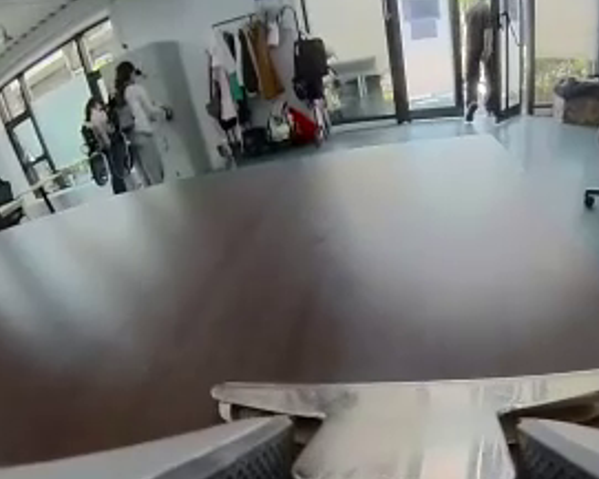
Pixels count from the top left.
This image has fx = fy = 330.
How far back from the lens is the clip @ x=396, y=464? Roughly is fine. around 3 inches
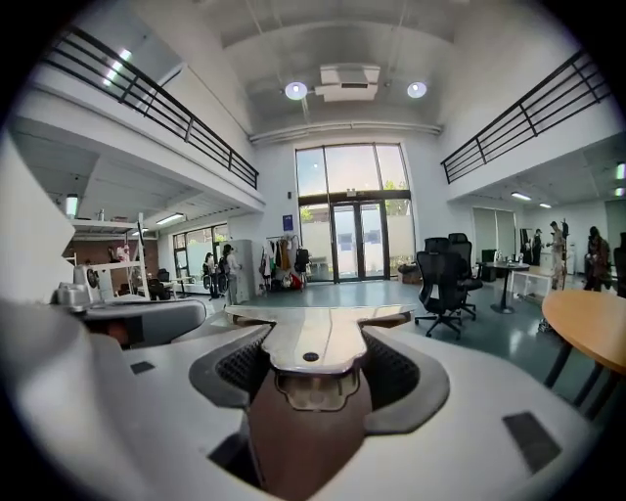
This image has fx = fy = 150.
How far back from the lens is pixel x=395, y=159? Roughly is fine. around 118 inches
